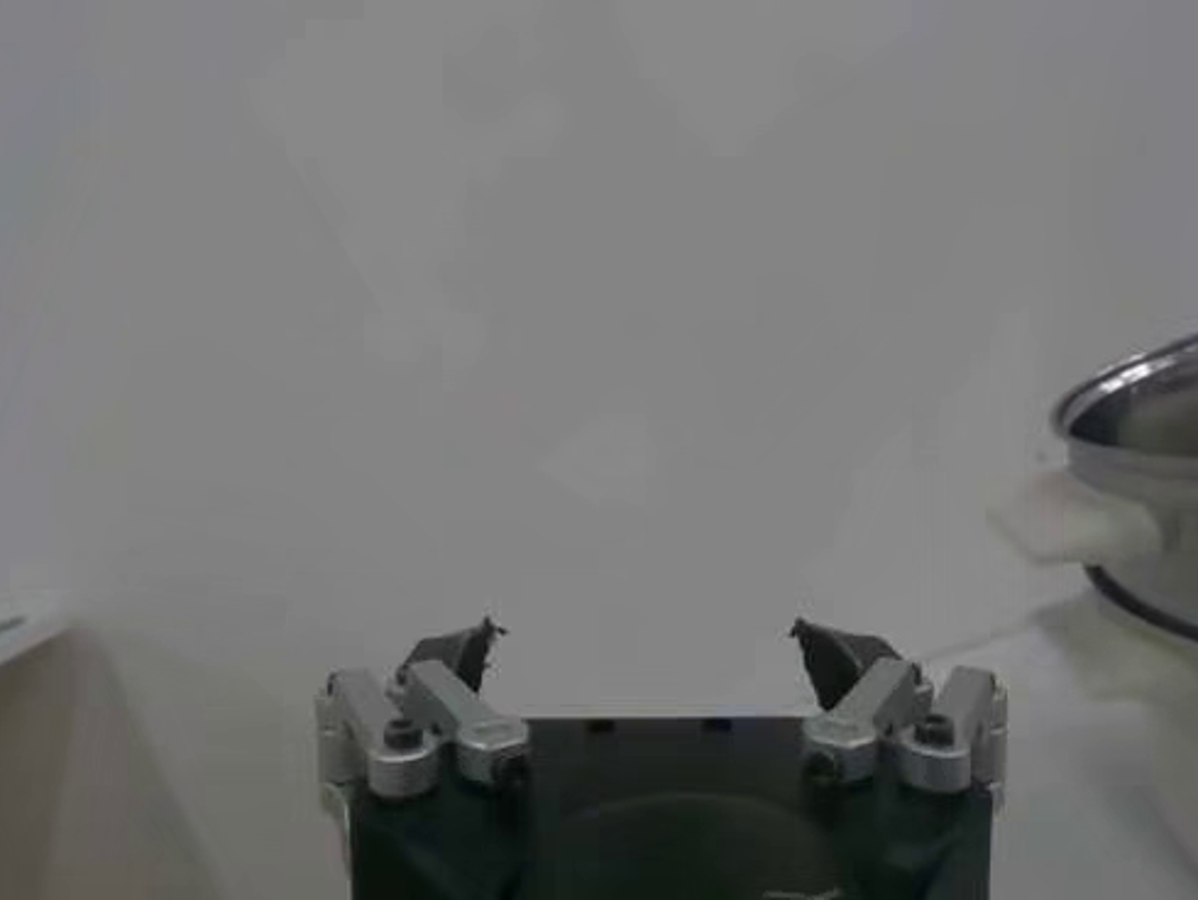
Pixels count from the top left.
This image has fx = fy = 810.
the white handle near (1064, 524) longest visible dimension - 6.8 centimetres.
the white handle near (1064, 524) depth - 33.6 centimetres.
